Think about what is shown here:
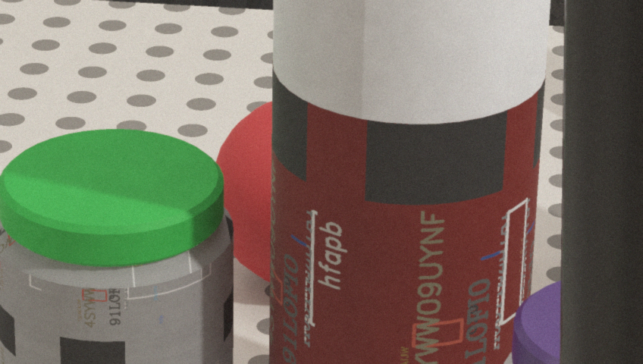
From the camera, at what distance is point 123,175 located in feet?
2.649

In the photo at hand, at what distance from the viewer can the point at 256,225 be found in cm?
92.6

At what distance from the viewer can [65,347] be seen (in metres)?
0.793

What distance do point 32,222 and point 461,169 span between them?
141 millimetres

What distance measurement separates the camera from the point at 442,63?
0.735m

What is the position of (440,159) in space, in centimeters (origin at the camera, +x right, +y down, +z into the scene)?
(3.7, -0.7, 75.0)

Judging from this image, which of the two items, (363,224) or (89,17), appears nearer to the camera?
(363,224)

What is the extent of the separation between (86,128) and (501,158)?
366 mm

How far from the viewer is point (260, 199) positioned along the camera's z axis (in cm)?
92.3

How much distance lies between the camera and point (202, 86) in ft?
3.708

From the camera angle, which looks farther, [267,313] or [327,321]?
[267,313]

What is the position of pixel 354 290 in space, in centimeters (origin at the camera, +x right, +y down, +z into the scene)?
(1.1, 3.4, 77.4)

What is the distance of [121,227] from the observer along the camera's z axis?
77.6 centimetres

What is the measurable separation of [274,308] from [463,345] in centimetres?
6.8

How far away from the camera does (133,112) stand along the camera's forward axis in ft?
3.622

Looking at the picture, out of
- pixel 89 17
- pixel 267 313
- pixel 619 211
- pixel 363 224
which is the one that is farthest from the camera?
pixel 89 17

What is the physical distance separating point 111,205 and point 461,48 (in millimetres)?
132

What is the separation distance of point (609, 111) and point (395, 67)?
10.11 inches

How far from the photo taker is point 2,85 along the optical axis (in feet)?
3.699

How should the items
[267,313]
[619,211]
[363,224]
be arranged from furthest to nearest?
[267,313] → [363,224] → [619,211]

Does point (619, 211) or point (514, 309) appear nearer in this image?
point (619, 211)

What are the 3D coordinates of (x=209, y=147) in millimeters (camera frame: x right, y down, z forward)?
(-49, -15, 1074)

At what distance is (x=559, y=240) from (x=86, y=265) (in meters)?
0.282
